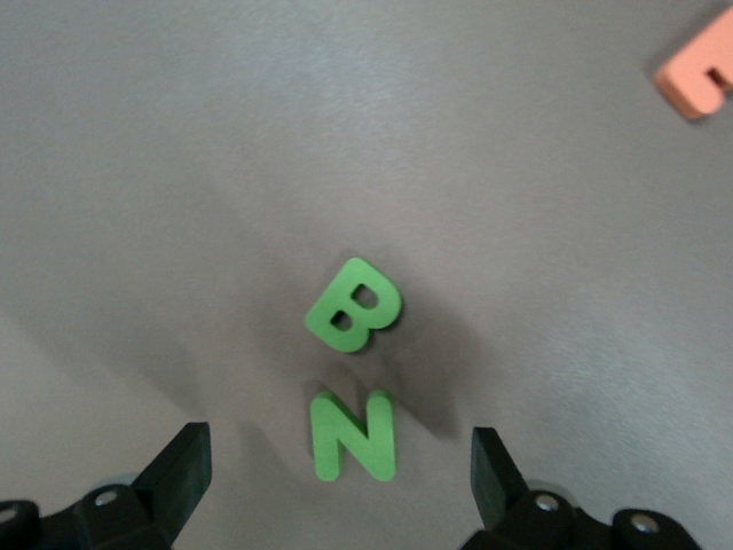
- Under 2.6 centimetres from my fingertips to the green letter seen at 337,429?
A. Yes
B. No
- A
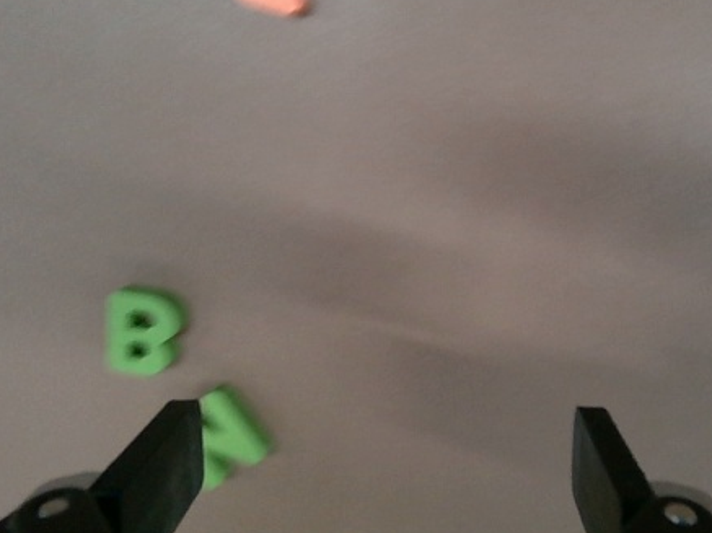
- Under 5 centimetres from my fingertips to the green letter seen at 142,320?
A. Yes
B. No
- B
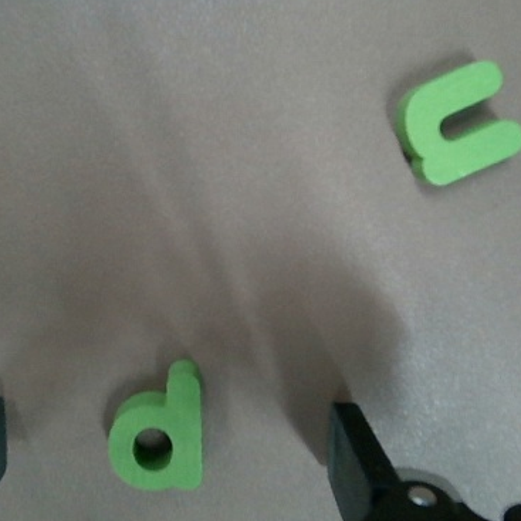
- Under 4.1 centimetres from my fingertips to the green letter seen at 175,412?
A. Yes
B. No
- A
